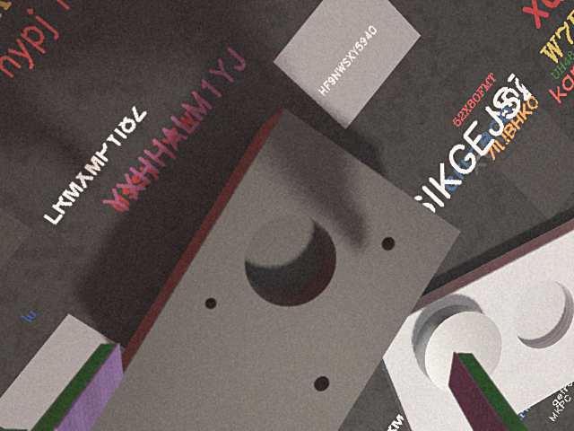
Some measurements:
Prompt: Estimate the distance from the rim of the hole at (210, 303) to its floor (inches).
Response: 0.3 inches

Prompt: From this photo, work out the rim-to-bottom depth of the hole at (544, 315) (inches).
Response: 0.2 inches

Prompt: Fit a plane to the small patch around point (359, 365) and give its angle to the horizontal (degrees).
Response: 0°

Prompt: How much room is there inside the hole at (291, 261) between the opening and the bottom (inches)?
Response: 0.6 inches

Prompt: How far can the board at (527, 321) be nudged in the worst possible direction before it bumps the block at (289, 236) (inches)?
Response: 0.7 inches

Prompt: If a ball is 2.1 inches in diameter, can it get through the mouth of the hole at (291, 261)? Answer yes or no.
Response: no

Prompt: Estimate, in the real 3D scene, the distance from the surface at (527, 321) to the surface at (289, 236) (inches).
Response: 6.2 inches

